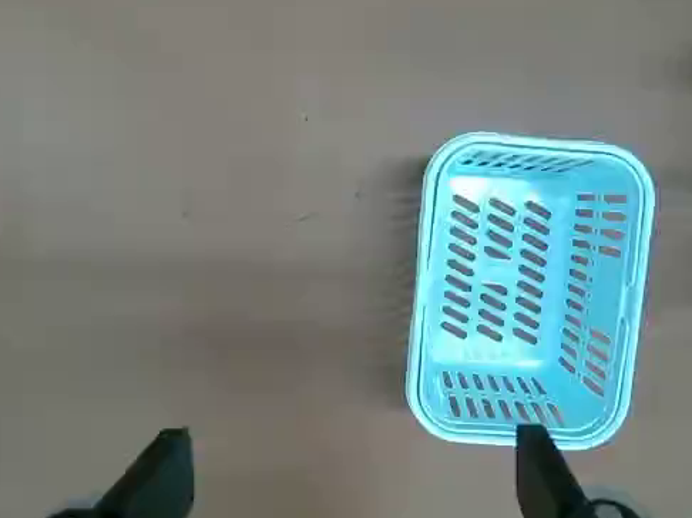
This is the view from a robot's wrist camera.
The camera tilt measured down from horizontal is 83 degrees.
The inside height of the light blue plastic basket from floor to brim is 148mm.
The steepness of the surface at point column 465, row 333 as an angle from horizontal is 1 degree.
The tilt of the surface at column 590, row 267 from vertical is 4 degrees.
